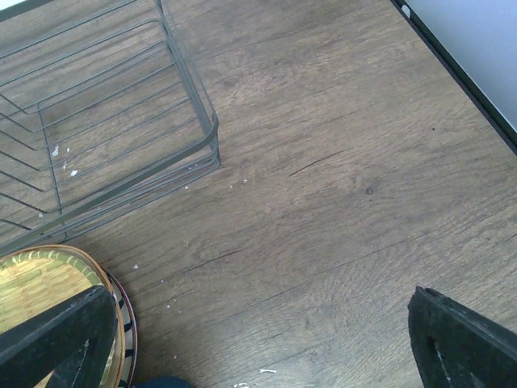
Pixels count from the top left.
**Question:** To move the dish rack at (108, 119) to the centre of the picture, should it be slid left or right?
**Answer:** Right.

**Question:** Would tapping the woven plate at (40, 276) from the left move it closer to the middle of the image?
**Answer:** Yes.

